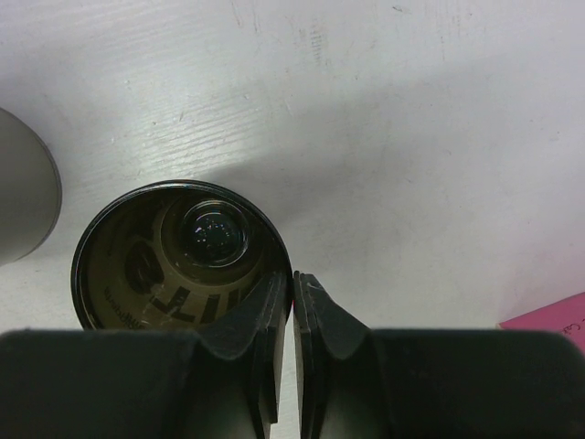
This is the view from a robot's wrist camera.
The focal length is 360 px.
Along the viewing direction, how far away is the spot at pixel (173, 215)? 204 millimeters
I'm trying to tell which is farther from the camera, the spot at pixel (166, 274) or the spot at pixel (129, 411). The spot at pixel (166, 274)
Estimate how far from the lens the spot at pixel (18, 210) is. 193 millimeters
